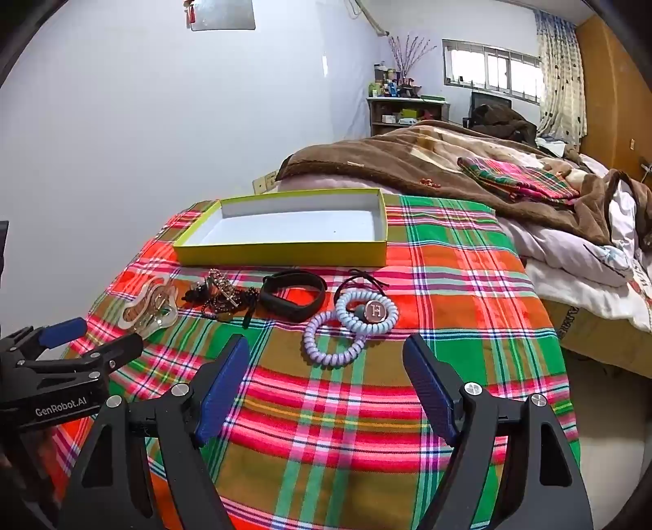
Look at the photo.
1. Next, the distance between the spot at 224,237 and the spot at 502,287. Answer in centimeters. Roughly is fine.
roughly 38cm
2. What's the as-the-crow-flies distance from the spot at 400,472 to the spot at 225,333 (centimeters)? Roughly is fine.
roughly 19cm
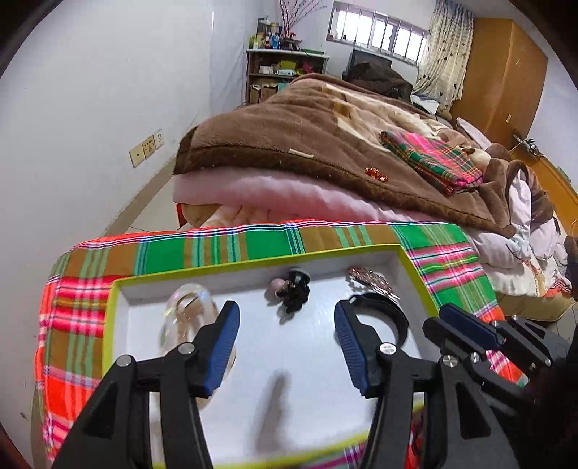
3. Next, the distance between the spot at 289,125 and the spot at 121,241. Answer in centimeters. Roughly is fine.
roughly 35cm
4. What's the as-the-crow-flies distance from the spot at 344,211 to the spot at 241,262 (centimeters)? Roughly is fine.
roughly 22cm
